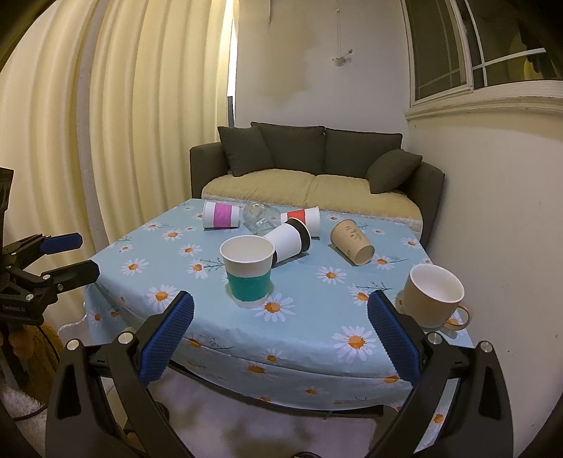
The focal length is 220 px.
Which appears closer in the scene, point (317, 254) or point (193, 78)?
point (317, 254)

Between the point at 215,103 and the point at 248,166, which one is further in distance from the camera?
the point at 215,103

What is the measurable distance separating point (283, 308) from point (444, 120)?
3.674ft

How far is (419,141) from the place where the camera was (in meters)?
1.076

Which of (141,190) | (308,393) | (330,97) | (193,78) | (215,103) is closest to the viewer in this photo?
(308,393)

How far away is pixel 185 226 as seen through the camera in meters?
0.559

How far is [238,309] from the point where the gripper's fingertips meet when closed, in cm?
20.0

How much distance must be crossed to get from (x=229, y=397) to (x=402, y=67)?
2095 millimetres

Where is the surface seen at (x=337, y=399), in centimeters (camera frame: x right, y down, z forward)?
(10.0, 28.5, 28.2)

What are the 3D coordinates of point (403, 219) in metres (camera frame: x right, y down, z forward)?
(0.566, -0.065, 0.867)

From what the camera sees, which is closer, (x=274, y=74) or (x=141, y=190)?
(x=141, y=190)

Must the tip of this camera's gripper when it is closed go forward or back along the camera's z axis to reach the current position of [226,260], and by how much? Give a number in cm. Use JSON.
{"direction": "forward", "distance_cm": 13.9}

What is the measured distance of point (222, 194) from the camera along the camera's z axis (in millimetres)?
1070

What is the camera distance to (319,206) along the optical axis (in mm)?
978

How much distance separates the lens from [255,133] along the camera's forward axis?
1.321m

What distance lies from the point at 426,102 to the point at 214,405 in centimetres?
171.7

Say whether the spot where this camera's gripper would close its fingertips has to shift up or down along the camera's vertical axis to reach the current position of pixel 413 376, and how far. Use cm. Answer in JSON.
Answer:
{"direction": "down", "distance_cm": 1.6}

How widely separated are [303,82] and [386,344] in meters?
1.729

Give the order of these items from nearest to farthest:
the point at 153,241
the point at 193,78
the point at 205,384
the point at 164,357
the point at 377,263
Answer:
the point at 164,357 < the point at 377,263 < the point at 153,241 < the point at 205,384 < the point at 193,78

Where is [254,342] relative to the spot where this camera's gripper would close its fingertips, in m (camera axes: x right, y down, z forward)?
(-0.034, 0.107, 0.131)

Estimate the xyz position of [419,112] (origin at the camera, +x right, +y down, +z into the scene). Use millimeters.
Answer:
(879, -762, 980)

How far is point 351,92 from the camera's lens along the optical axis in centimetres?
127.3

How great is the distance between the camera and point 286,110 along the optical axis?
1465 mm

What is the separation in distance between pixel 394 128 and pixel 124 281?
1.736m

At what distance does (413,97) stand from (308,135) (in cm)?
85.2

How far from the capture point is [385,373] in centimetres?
22.1

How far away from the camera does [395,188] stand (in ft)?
3.481
